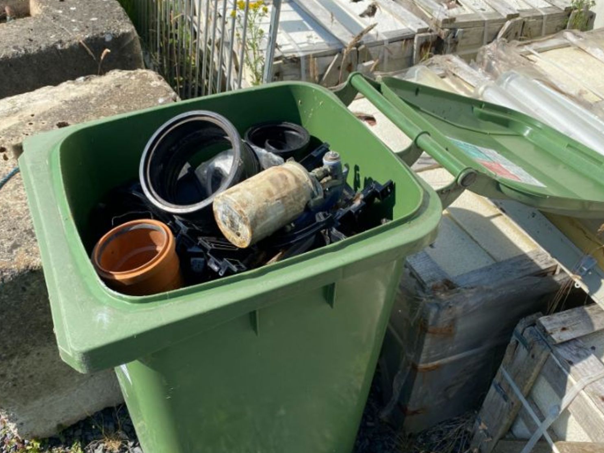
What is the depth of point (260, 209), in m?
1.49
